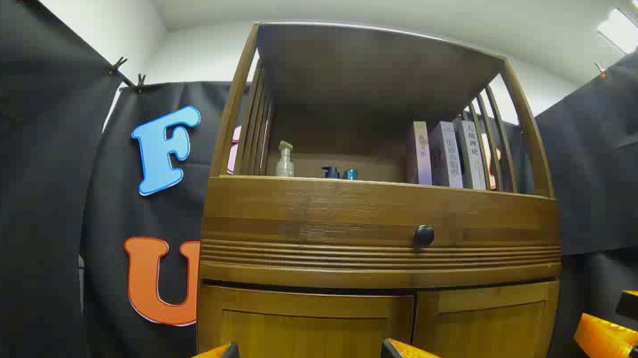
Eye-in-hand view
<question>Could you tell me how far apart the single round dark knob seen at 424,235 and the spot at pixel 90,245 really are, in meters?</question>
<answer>0.847 meters</answer>
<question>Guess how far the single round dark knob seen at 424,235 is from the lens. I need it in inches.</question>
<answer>12.6 inches</answer>
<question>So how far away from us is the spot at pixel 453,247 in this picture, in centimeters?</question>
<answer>31.9 centimeters</answer>
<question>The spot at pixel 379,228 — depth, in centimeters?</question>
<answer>32.4 centimeters</answer>
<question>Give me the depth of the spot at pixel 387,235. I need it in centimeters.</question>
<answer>32.1 centimeters</answer>
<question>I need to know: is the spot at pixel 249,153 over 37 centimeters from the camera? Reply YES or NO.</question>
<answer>YES</answer>
